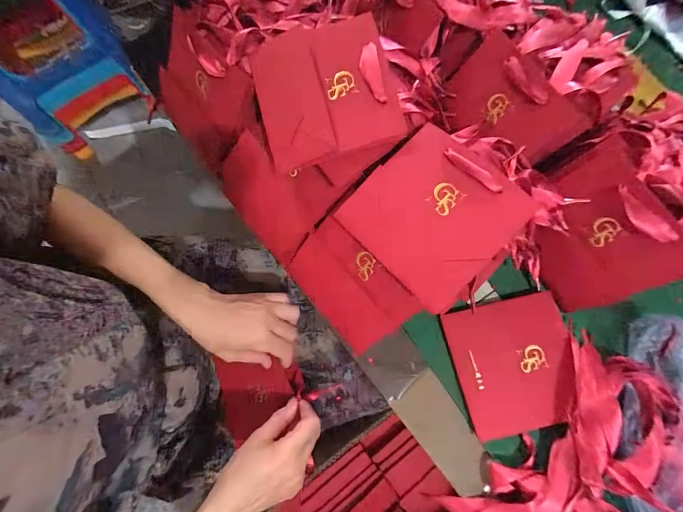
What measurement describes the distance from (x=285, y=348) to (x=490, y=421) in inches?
9.57

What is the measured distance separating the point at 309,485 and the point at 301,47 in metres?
0.672

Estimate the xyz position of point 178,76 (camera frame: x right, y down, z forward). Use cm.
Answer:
(-20.8, -22.8, 38.9)

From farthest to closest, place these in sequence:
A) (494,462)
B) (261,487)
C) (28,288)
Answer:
(494,462)
(261,487)
(28,288)

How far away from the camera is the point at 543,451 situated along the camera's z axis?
1.090ft

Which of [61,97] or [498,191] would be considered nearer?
[498,191]

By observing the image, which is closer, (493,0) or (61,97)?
(493,0)

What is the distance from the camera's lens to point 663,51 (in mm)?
466

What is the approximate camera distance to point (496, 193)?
294mm

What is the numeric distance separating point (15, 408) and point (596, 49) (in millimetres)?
628

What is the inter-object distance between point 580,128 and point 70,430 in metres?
0.586

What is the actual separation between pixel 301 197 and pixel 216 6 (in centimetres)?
23.5

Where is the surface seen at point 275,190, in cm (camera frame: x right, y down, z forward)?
(-8.0, -8.0, 37.2)

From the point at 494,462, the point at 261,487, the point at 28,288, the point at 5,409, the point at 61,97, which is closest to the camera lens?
the point at 5,409

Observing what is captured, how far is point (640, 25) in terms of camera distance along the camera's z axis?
47.0cm

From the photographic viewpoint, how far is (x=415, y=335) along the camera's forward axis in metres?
0.372

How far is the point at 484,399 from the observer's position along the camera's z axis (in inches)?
13.52

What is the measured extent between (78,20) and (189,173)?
0.414 meters

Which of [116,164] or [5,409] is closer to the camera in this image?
[5,409]

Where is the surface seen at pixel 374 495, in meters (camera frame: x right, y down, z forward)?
(0.061, 0.444, 0.567)

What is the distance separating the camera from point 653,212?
0.957 feet

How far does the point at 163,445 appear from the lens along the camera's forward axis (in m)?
0.389

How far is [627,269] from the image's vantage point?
12.71 inches
